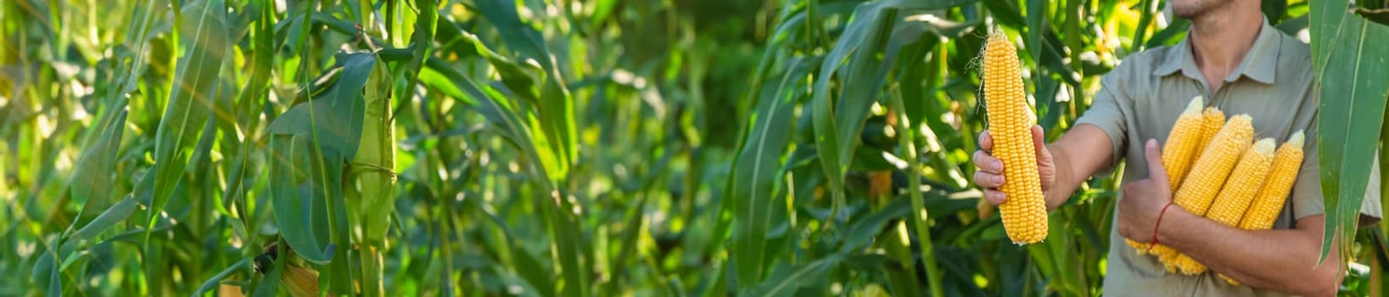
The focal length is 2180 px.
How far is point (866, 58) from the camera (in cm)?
275.3
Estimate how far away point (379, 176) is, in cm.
258.3
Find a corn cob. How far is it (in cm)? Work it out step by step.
Position in the image: (1014, 143)
Opposite edges: (994, 30), (1028, 240)
Size in the image = sqrt((1028 - 994)^2 + (240 - 30)^2) = 213 px
True size ≈ 21.2 cm
Depth = focal length * true size / size in the image = 2180 * 21.2 / 213 = 217.0 cm
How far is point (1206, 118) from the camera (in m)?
2.378
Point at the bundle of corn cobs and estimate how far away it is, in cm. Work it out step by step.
Position in the image: (1224, 175)
Opposite edges: (1159, 259), (1299, 131)
Size in the image = sqrt((1299 - 1159)^2 + (259 - 131)^2) = 190 px
True size ≈ 20.4 cm
Depth = focal length * true size / size in the image = 2180 * 20.4 / 190 = 234.1 cm
